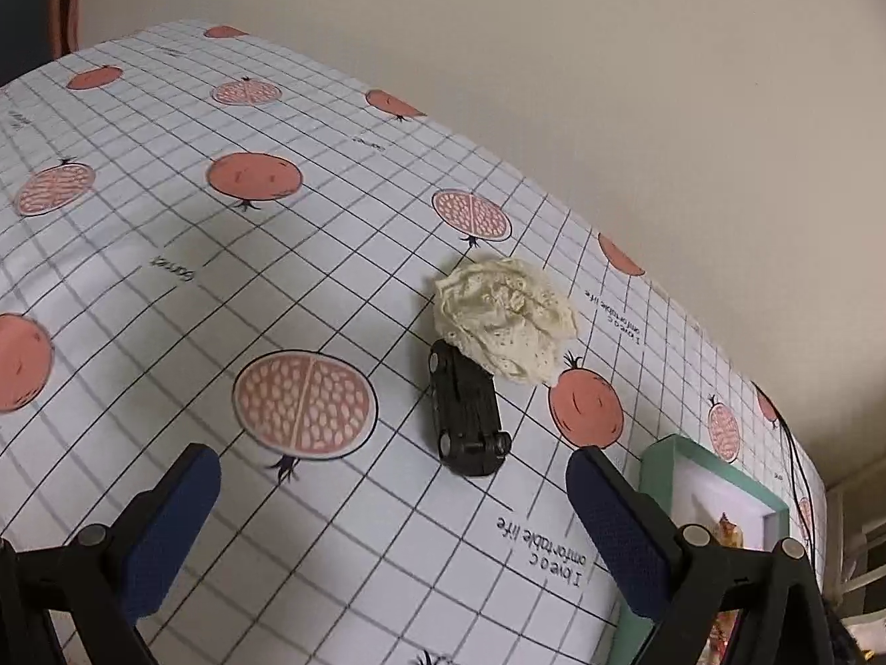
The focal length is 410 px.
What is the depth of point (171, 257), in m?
0.219
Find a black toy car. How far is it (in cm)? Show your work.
Location: (465, 413)
Endpoints: (464, 356), (477, 477)
Size in the image = √((477 − 464)² + (477 − 356)²) = 122 px
True size ≈ 6.1 cm
Depth = focal length × true size ÷ size in the image = 410 × 6.1 ÷ 122 = 20.5 cm
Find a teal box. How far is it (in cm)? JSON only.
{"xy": [660, 453], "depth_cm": 22.4}
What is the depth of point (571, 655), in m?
0.156
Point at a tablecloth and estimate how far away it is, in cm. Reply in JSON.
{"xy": [127, 287], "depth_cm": 19.9}
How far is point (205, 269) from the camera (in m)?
0.222
